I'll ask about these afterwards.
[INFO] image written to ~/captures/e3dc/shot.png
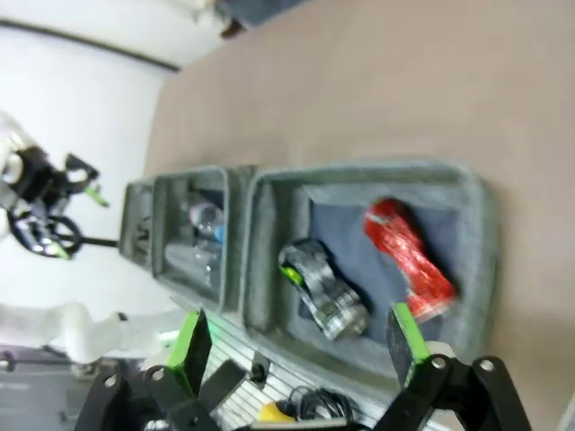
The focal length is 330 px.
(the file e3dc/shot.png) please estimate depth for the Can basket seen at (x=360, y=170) 31.9 centimeters
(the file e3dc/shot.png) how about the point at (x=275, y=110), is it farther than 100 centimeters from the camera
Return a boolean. False
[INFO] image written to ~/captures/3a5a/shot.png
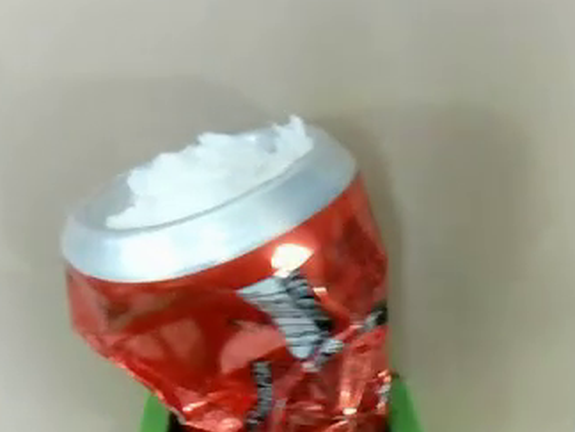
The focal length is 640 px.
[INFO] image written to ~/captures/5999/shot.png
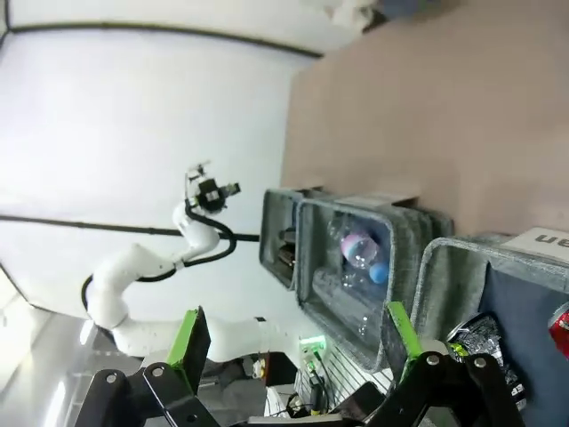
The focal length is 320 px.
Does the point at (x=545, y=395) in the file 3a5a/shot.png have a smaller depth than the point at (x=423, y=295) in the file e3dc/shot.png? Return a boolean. True
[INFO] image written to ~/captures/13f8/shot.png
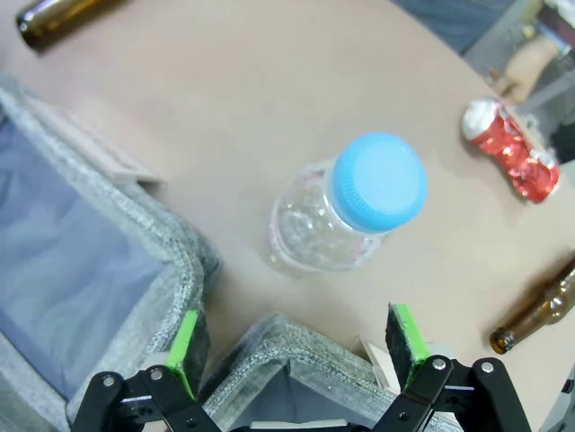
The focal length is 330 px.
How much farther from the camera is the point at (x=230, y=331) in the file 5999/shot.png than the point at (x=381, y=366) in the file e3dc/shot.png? 55.7 centimeters
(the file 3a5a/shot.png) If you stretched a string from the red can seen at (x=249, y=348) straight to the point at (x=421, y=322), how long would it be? 5.6 centimeters
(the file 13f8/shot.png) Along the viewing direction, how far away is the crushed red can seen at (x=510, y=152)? 27.2 centimeters
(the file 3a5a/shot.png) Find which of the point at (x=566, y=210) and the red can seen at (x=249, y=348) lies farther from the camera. The point at (x=566, y=210)
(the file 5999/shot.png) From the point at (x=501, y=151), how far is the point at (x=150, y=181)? 137.3 centimeters
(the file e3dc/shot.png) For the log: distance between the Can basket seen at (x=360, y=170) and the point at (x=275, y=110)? 28.9 centimeters
